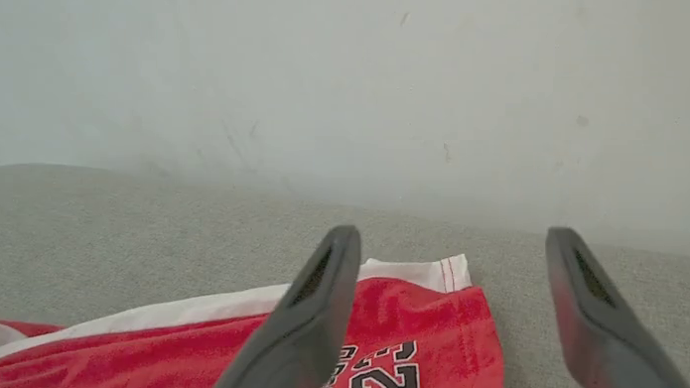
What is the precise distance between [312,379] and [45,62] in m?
0.739

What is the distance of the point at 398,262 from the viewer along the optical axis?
336 millimetres

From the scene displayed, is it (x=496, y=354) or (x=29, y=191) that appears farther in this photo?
(x=29, y=191)

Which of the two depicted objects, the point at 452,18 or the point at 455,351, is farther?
the point at 452,18

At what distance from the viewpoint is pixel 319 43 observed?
0.469 m

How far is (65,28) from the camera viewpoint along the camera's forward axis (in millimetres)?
636

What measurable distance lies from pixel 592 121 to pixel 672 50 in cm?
8.4

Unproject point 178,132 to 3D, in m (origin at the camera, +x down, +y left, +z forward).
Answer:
(-0.075, 0.197, 0.646)

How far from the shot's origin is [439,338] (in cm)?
24.4

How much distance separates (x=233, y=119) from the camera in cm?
58.6

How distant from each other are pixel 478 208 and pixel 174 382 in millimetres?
321

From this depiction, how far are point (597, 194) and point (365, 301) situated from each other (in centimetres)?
25.7

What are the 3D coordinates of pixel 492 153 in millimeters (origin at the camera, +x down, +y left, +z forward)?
(-38, -137, 440)

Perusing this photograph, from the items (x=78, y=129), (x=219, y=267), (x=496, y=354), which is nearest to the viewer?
(x=496, y=354)

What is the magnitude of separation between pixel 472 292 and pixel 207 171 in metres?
0.468

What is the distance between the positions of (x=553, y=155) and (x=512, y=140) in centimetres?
3.9

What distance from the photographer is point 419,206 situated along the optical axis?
52.1cm

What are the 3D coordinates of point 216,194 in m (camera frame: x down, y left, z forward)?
(0.000, 0.109, 0.462)

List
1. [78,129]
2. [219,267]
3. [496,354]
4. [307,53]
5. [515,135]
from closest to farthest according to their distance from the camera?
[496,354]
[219,267]
[515,135]
[307,53]
[78,129]

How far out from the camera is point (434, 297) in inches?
10.96

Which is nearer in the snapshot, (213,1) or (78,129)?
(213,1)

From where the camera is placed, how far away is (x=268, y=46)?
1.641ft

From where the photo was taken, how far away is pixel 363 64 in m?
0.457
